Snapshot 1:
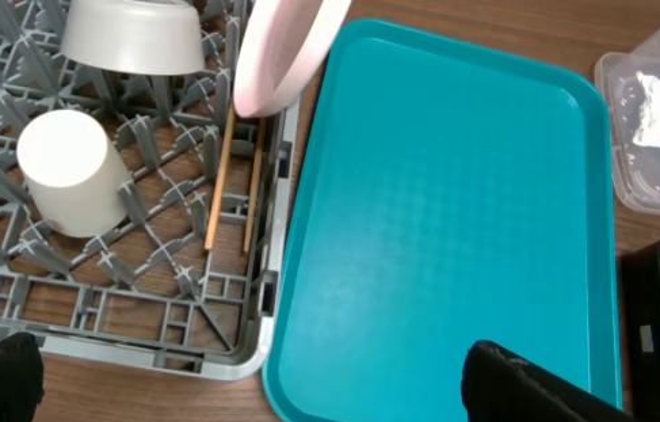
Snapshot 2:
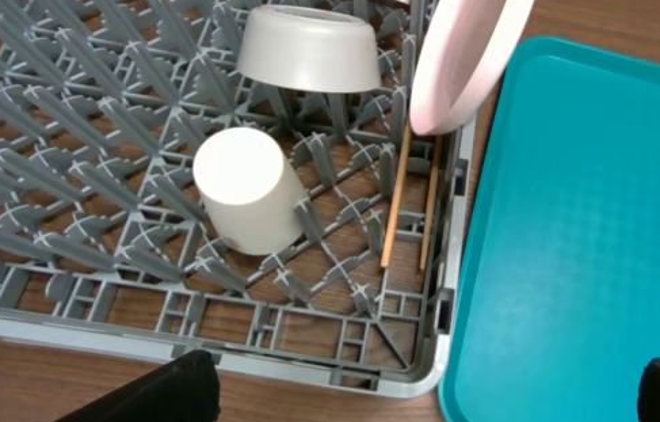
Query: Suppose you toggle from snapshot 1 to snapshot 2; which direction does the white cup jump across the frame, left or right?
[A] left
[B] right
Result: B
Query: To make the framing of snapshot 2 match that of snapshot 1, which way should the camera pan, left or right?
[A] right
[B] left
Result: A
